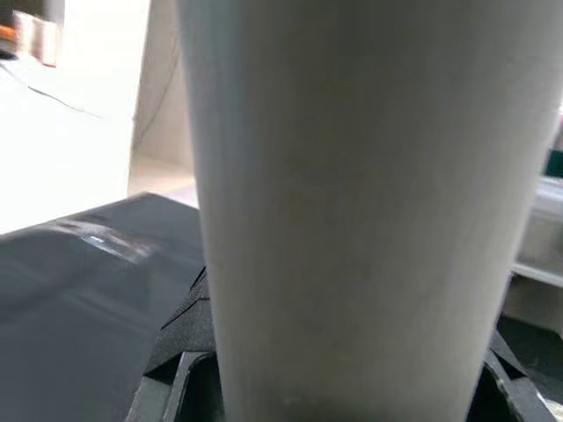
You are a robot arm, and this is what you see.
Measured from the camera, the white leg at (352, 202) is 4.4 centimeters away.
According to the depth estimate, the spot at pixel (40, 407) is 26.7 centimeters from the camera.
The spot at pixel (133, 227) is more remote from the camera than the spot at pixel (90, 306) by 18.8 centimeters.
